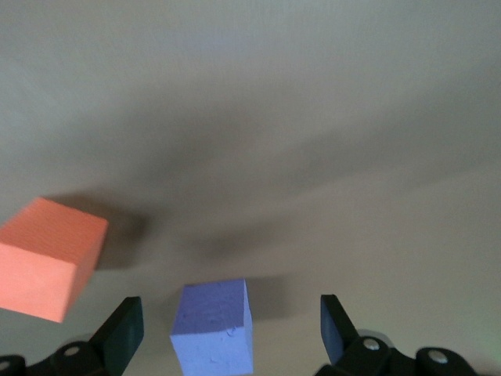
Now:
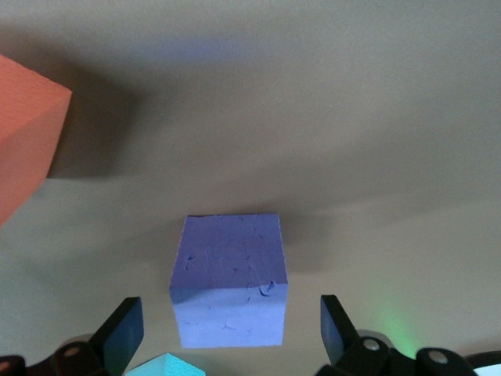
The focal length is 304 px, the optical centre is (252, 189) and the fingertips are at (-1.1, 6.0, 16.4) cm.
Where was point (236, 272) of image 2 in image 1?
[212, 322]
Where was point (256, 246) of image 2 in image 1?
[226, 303]
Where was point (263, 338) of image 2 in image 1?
[238, 368]
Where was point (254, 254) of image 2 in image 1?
[225, 308]
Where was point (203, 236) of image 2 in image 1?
[193, 299]
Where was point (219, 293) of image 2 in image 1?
[202, 337]
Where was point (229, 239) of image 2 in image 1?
[210, 299]
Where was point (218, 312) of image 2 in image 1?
[204, 351]
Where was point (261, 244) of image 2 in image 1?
[230, 301]
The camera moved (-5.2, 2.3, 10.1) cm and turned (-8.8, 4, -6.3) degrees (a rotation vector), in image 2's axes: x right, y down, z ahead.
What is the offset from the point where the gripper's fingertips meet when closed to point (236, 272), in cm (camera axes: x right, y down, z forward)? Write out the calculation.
Match in image 1: (212, 322)
Lens distortion: small
Corrected for the turn = (212, 322) rotated by (8.8, -4, 6.3) degrees = (181, 265)
Shift in x = 181 - 236 = -55 px
Pixels from centre = 181 - 252 = -71 px
Depth = (focal length * move right - pixels from centre * move ahead) / shift = (304 * (-5.2) - (-71) * 10.1) / (-55) = (-1580.8 - (-717.1)) / (-55) = -863.7 / (-55) = 15.7 cm
Right of the camera = (x - centre x) * depth / focal length = (236 - 252) * 15.7 / 304 = -0.8 cm
Down from the camera = (y - centre y) * depth / focal length = (272 - 189) * 15.7 / 304 = 4.3 cm
Offset = (right, down, depth) - fingertips = (-0.8, 4.3, 15.7) - (-1.1, 6.0, 16.4) = (0.3, -1.7, -0.7) cm
Would closing now pinch that exact spot? maybe
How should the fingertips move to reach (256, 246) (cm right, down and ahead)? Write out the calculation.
Match in image 1: (226, 303)
Lens distortion: small
Corrected for the turn = (226, 303) rotated by (8.8, -4, 6.3) degrees = (197, 249)
Shift in x = 197 - 256 = -59 px
Pixels from centre = 197 - 252 = -55 px
Depth = (focal length * move right - pixels from centre * move ahead) / shift = (304 * (-5.2) - (-55) * 10.1) / (-59) = (-1580.8 - (-555.5)) / (-59) = -1025.3 / (-59) = 17.4 cm
Right of the camera = (x - centre x) * depth / focal length = (256 - 252) * 17.4 / 304 = 0.2 cm
Down from the camera = (y - centre y) * depth / focal length = (246 - 189) * 17.4 / 304 = 3.3 cm
Offset = (right, down, depth) - fingertips = (0.2, 3.3, 17.4) - (-1.1, 6.0, 16.4) = (1.3, -2.7, 1.0) cm
Would closing now pinch that exact spot? no
